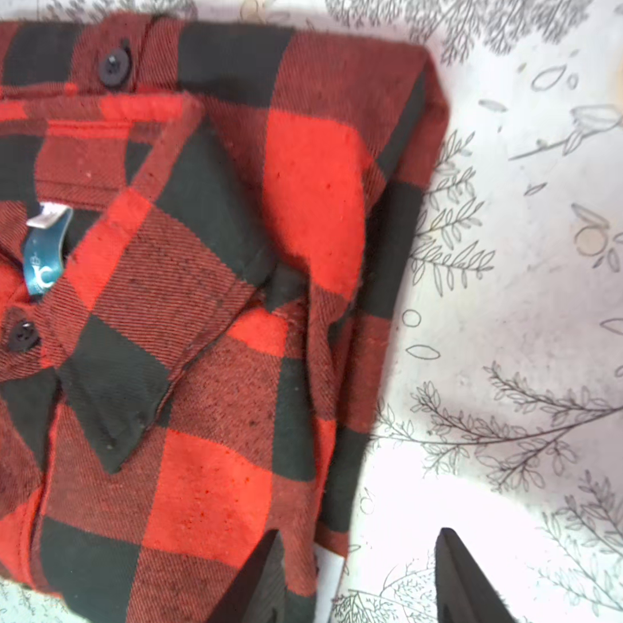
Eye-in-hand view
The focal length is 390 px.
To reach the shirt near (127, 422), the hand has to go left.
Looking down the gripper's axis, the fingertips are behind the shirt by 1.7 inches.
